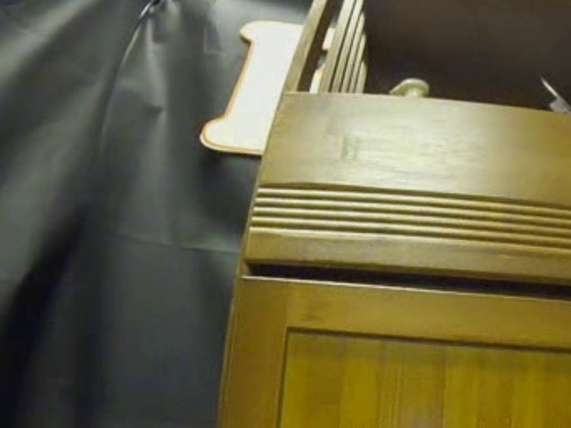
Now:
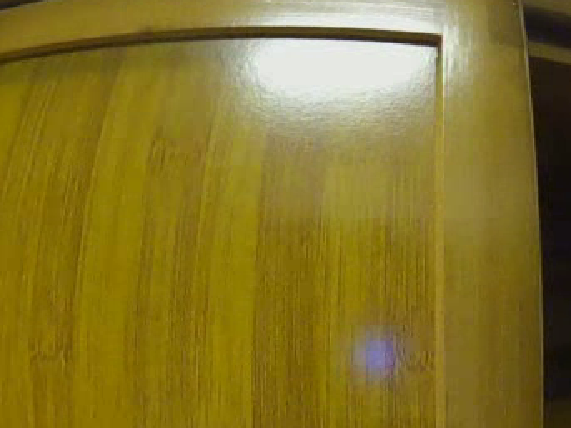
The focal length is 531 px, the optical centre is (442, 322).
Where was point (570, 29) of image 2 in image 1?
out of view
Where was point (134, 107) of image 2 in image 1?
[460, 393]
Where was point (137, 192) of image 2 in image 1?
out of view
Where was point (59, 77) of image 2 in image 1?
[397, 361]
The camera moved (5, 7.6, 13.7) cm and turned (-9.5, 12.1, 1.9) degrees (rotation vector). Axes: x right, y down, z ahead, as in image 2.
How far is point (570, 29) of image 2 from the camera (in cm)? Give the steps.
Match in image 1: out of view, so can't triangulate
Depth by eye ≈ 20.5 cm
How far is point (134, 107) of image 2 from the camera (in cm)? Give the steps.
Match in image 1: (460, 393)
Lens distortion: too large to triangulate
Depth by eye ≈ 13.8 cm
